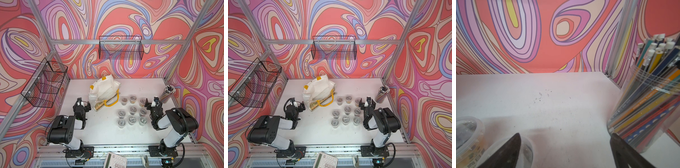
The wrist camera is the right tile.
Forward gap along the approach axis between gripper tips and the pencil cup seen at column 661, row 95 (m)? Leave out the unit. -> 0.05
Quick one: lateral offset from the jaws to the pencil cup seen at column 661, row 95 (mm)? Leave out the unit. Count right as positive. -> 132
